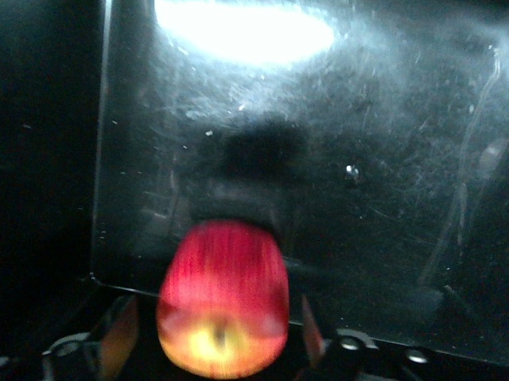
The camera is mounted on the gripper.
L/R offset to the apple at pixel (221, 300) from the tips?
0.002 meters right
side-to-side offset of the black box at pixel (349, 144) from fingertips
0.071 meters right
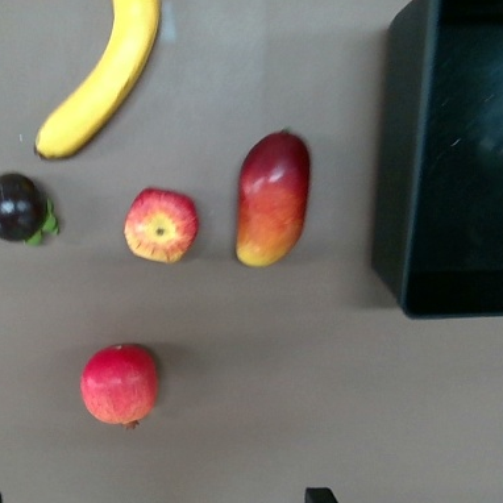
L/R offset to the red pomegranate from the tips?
0.058 meters left
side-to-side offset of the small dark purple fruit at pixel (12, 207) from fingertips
0.145 meters left
